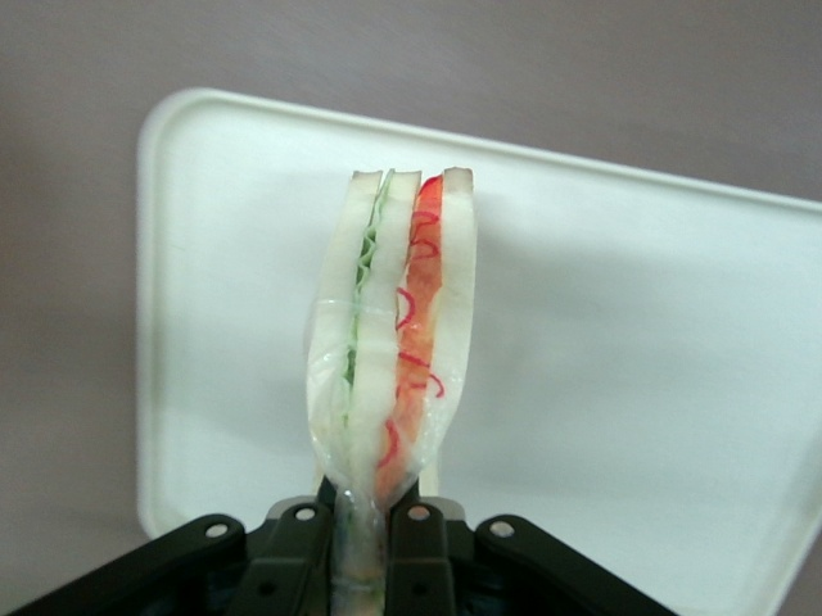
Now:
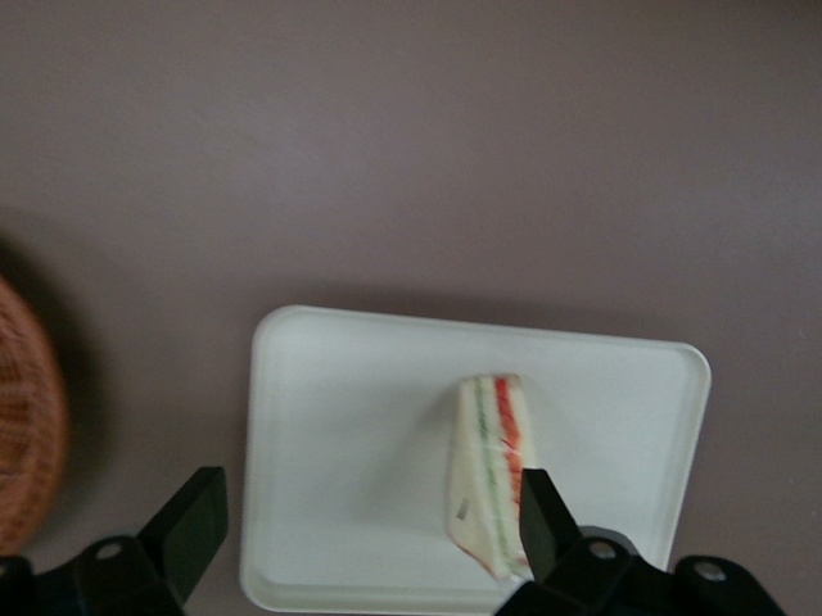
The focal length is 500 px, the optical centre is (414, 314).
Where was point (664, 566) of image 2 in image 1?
[779, 585]
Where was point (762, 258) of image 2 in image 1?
out of view
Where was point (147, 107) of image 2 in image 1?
out of view
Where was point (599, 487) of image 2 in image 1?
[690, 452]
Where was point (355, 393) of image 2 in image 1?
[306, 259]
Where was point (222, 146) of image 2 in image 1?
out of view
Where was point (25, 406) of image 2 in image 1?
out of view
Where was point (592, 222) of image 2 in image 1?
out of view
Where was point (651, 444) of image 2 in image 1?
[793, 396]
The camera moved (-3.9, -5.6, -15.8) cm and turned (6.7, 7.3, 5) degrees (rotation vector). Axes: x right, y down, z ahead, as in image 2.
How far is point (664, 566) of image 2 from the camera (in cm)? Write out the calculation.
Match in image 1: (779, 585)
Lens distortion: small
With the camera's turn undone = (779, 585) rotated by (-6.7, -7.3, -5) degrees = (733, 608)
Shift in x = 733 − 664 = 69 px
Pixels from centre = 733 − 414 = 319 px
Depth = (focal length × move right − pixels from centre × move ahead) ÷ shift = (500 × (-3.9) − 319 × (-15.8)) ÷ 69 = (-1950 − (-5040.2)) ÷ 69 = 3090.2 ÷ 69 = 44.8 cm
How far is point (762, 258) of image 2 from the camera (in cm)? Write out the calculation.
Match in image 1: out of view, so can't triangulate
Estimated depth ≈ 41.6 cm
